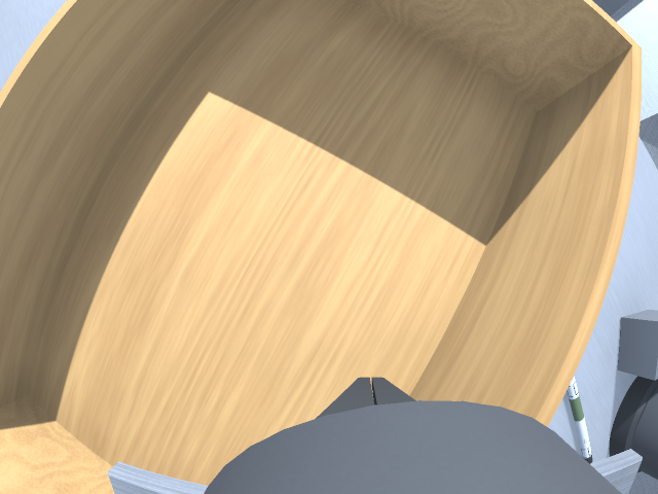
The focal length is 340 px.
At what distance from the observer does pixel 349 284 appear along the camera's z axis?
15.2 cm

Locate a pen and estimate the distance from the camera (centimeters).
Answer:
(579, 421), 15.0 centimeters

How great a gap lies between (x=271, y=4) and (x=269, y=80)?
0.057 metres

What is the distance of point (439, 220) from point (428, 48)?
0.329 feet

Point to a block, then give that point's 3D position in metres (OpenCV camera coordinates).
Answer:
[651, 343], at (0.195, 0.059, 0.133)

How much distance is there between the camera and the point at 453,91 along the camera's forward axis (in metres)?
0.162

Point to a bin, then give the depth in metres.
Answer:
(271, 226), 0.152 metres

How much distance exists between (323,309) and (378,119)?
9.5 centimetres

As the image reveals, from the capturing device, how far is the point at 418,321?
152 millimetres

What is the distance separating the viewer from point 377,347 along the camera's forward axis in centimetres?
15.0

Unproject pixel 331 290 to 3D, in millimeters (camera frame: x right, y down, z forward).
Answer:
(1, 20, 151)

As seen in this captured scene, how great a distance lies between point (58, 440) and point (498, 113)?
1.014 ft

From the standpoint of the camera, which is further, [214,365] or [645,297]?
[645,297]

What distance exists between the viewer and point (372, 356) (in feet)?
0.492

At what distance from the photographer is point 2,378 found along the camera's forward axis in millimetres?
109

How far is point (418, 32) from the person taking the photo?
0.530ft

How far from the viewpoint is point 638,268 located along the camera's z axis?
167mm

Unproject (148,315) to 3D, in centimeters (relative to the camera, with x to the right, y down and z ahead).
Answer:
(-8.7, 3.3, 14.5)

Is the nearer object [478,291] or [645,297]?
[478,291]
